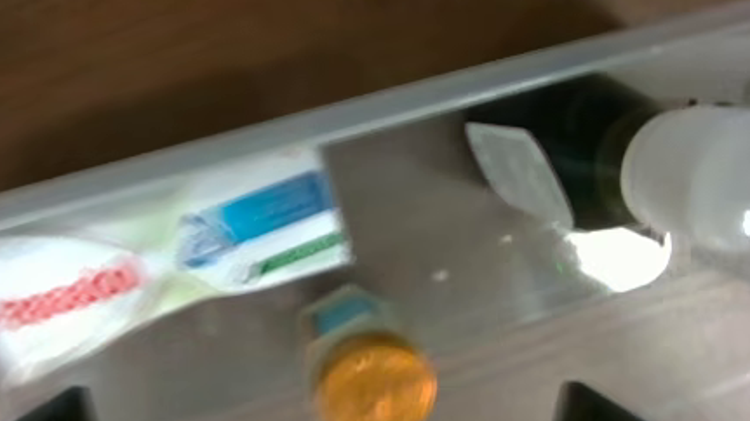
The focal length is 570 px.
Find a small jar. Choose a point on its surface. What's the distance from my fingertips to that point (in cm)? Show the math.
Where the fingertips would meet: at (324, 415), depth: about 9.5 cm
Small jar: at (373, 378), depth: about 19.0 cm
Ahead = object depth - fingertip depth = 19.0 - 9.5 = 9.5 cm
Right of the fingertips: about 1.5 cm
Down from the fingertips: about 2.1 cm
Straight-line distance = sqrt(ahead^2 + right^2 + down^2) = sqrt(9.5^2 + 1.5^2 + 2.1^2) = 9.8 cm
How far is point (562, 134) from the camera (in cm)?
15.7
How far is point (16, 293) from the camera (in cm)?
18.2
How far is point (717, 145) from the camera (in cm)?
12.0
